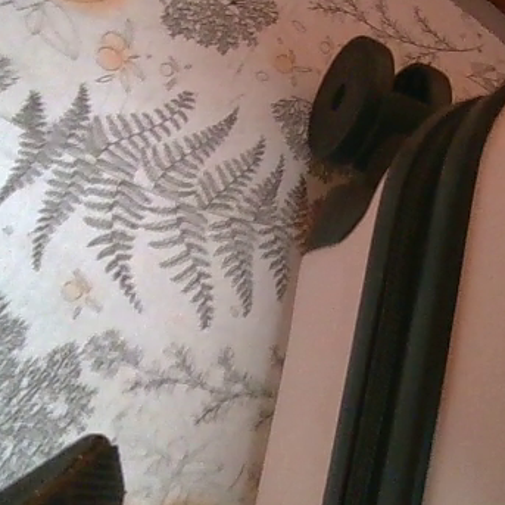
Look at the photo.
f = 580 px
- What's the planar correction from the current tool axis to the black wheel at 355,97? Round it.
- 1 centimetre to the right; 3 centimetres up.
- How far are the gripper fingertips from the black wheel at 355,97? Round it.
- Roughly 18 centimetres.
